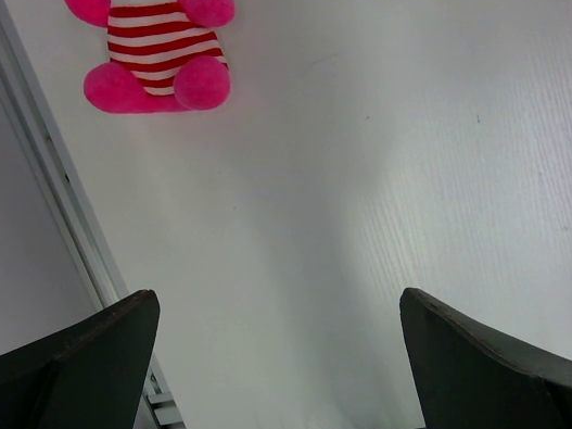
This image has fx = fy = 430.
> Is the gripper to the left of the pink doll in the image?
no
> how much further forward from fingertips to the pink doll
21.2 cm
